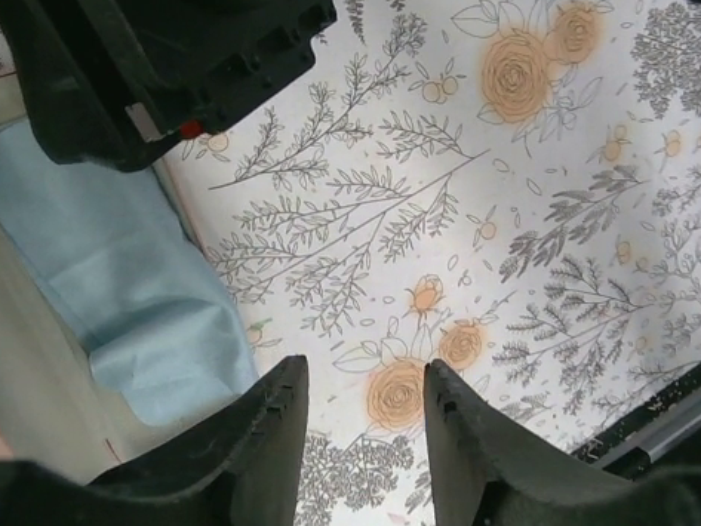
Does the gap between the lens and the point at <25, 159> exceed 9 cm?
yes
How much farther than the point at <331, 166> is the point at <627, 360> from the camera?
10.0 cm
From this vantage point, how far off is the point at <672, 451>?
39.9 cm
From the camera, how far is the point at <283, 102>?
25.1 cm
Between the point at <380, 206> and the point at <71, 114>, which is further from where the shot was taken?
the point at <380, 206>
